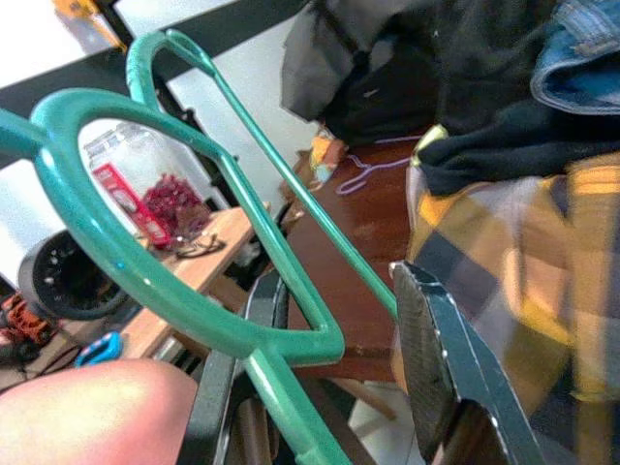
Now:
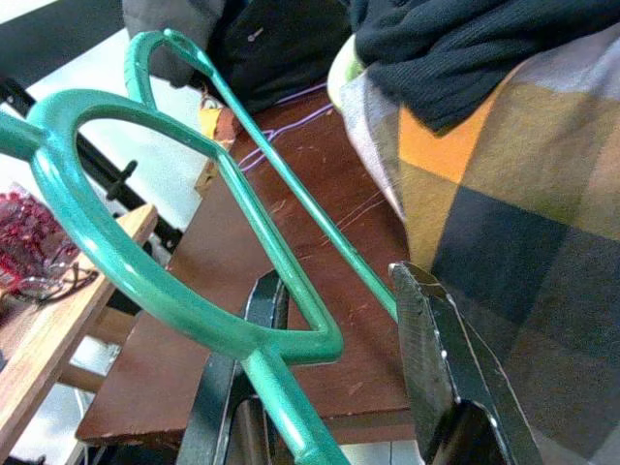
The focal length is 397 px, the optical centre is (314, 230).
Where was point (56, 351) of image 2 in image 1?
hidden
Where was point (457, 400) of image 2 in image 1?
on the gripper
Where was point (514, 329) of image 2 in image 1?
hidden
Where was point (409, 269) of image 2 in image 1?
on the gripper
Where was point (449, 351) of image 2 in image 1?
on the gripper
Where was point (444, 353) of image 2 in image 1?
on the gripper
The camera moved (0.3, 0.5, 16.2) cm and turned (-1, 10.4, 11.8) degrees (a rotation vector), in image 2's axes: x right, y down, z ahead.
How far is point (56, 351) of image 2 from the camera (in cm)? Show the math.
Match in image 1: hidden, so can't triangulate
Estimated depth ≈ 41.1 cm
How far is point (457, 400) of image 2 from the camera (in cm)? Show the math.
Match in image 1: it moves with the camera, so can't triangulate
Estimated depth ≈ 6.5 cm
